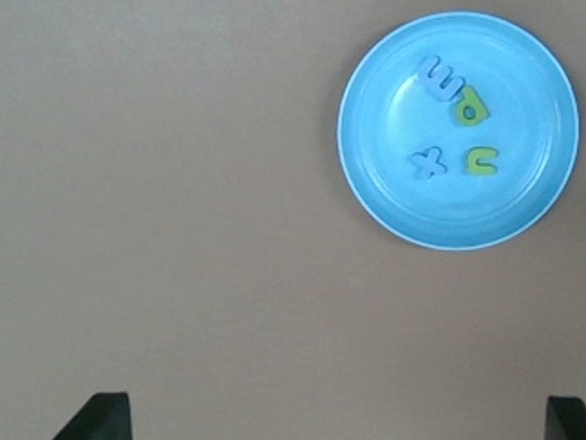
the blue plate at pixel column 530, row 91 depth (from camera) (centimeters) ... 56.7
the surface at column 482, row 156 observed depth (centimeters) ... 58.8
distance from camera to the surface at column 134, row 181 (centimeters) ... 64.7
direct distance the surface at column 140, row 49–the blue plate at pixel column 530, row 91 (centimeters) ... 33.7
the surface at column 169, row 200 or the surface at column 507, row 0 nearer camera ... surface at column 507, row 0
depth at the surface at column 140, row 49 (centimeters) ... 61.6
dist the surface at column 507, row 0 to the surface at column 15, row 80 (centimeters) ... 43.2
